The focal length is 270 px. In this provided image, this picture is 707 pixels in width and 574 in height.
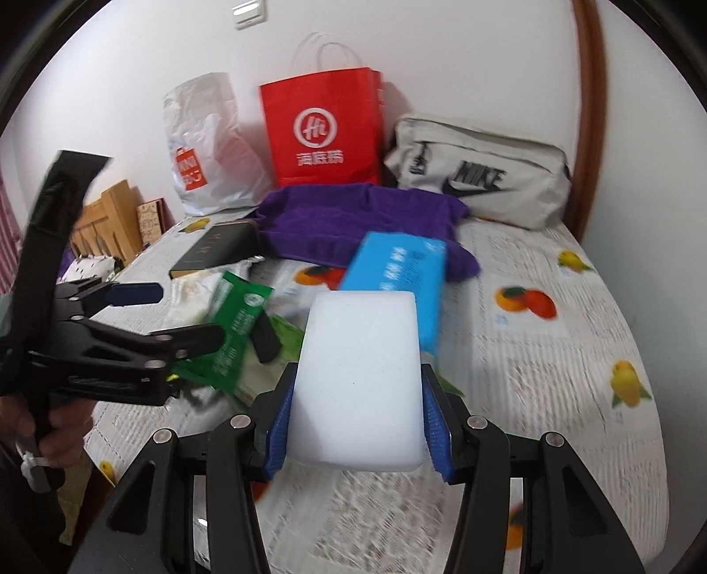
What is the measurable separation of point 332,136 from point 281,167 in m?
0.139

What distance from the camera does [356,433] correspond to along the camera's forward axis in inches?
3.24

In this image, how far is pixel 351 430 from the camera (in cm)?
8.3

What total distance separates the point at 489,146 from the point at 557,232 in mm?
215

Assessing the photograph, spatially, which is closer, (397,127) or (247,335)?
(247,335)

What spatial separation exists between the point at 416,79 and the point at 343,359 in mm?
621

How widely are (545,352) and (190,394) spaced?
0.355m

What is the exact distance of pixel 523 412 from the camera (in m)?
0.183

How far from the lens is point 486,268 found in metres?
0.332

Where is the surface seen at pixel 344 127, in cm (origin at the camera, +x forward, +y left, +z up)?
(44.3, 2.7, 32.9)

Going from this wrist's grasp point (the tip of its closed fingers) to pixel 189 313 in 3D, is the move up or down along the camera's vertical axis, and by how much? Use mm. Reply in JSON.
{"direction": "up", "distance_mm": 23}

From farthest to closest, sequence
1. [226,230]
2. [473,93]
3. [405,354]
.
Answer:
[473,93] > [226,230] > [405,354]

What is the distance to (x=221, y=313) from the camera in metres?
0.208

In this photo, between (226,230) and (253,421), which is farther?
(226,230)

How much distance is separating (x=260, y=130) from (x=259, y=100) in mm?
83

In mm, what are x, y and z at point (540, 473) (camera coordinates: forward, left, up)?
(51, -50, -48)

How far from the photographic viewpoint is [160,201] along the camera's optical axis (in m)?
0.743

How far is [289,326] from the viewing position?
0.220 metres

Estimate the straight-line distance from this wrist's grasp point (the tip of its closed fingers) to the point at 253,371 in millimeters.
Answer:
104

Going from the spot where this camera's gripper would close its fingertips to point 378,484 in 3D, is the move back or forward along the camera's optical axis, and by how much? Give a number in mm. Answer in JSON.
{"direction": "forward", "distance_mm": 28}

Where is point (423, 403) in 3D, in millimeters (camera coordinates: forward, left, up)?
(94, -24, -38)

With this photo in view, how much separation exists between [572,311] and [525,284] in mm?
75

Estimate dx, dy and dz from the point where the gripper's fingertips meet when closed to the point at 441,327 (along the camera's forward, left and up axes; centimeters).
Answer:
(13.4, -8.2, 0.9)

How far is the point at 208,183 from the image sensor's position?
1.569 ft

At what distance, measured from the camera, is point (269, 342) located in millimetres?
198

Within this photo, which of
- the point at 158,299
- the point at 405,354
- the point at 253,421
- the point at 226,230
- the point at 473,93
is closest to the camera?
the point at 253,421

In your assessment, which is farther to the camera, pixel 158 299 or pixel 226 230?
pixel 226 230
